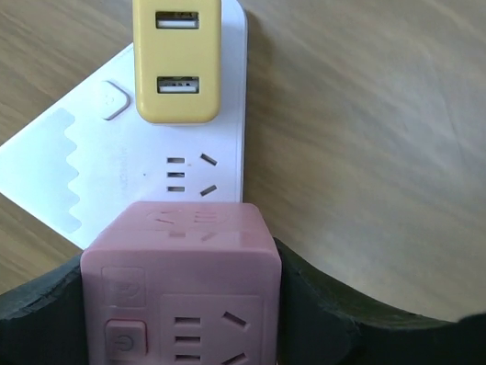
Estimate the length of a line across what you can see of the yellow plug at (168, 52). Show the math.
Actual span ≈ 2.8 cm
Endpoints: (134, 52), (220, 52)
Span in pixels = 220 - 134 = 86 px
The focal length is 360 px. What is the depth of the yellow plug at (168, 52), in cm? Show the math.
Distance from the camera = focal length · actual span / span in pixels = 360 · 2.8 / 86 = 11.7 cm
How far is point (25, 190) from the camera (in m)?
0.165
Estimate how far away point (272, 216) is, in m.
0.195
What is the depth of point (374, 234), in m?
0.183
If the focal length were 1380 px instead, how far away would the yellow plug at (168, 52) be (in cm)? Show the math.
Distance from the camera = focal length · actual span / span in pixels = 1380 · 2.8 / 86 = 44.9 cm
